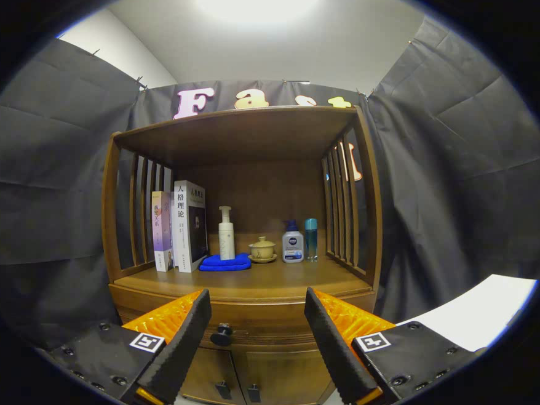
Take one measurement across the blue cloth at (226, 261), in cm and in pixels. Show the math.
Physical span ≈ 13.3 cm
Endpoints: (200, 263), (250, 261)
Span in pixels = √((250 − 200)² + (263 − 261)²) = 50 px
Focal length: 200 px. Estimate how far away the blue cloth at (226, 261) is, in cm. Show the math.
Depth = focal length × physical span / span in pixels = 200 × 13.3 / 50 = 53.2 cm
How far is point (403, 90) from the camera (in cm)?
90.5
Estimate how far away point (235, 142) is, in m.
0.50
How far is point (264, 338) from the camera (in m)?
0.30
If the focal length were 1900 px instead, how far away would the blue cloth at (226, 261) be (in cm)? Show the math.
Depth = focal length × physical span / span in pixels = 1900 × 13.3 / 50 = 505.4 cm
